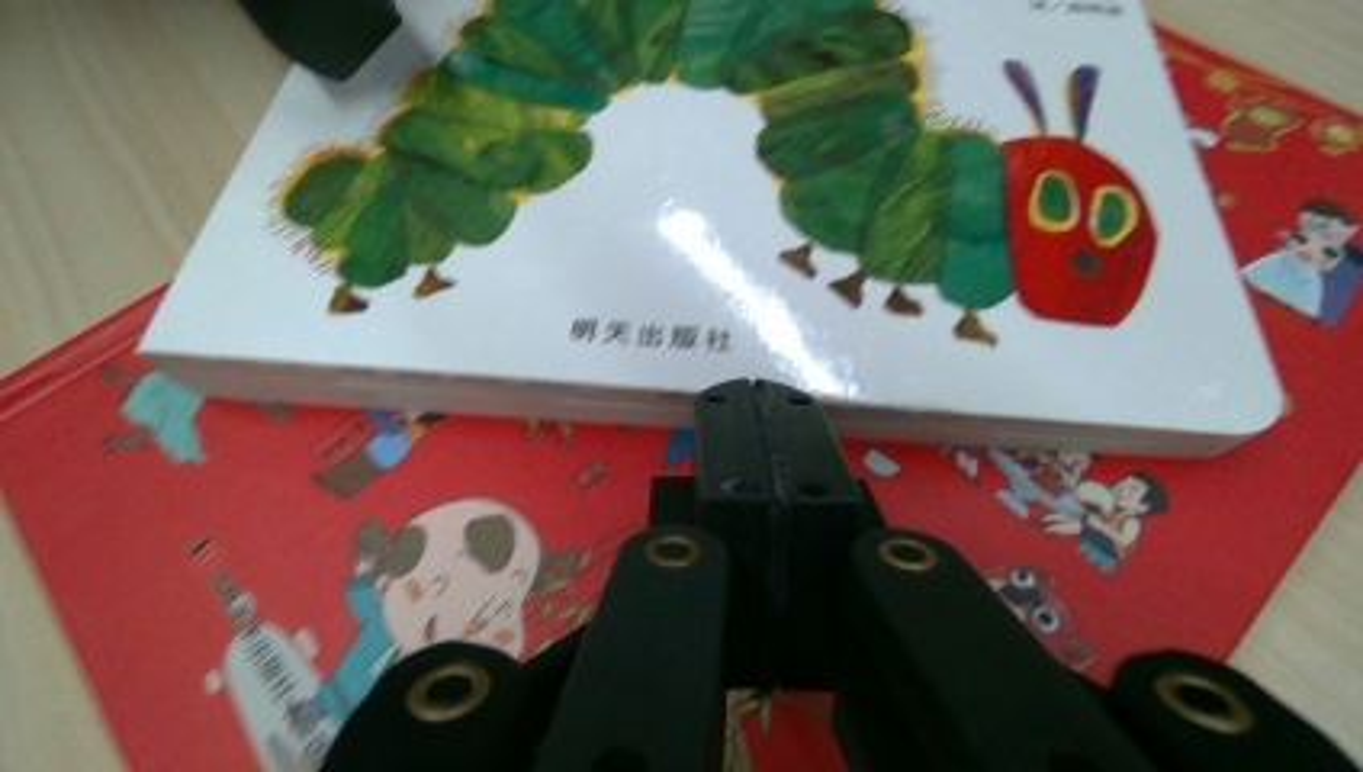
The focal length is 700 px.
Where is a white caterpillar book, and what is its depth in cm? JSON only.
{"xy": [622, 201], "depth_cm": 11.4}
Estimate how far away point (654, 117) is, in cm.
12.7
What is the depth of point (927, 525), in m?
0.11
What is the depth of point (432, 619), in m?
0.10
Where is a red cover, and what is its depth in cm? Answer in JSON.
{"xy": [242, 577], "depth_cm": 10.9}
